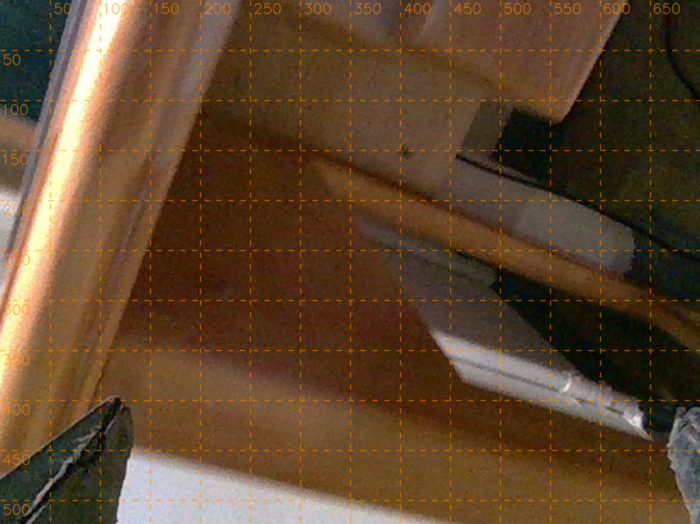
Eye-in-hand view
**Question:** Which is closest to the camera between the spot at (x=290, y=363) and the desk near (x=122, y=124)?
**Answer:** desk near (x=122, y=124)

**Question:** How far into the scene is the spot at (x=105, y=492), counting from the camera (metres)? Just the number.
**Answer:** 0.089

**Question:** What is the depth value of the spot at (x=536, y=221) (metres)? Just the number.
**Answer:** 0.824

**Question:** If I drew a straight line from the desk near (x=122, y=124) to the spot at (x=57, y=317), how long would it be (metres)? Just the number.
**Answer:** 0.048

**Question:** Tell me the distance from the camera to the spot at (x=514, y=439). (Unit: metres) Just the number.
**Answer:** 0.239

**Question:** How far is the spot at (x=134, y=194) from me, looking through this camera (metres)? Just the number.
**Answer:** 0.149

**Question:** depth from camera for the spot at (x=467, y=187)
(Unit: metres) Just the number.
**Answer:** 0.783

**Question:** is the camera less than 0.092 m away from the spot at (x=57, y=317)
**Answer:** no

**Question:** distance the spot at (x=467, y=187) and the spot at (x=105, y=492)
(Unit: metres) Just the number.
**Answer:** 0.723

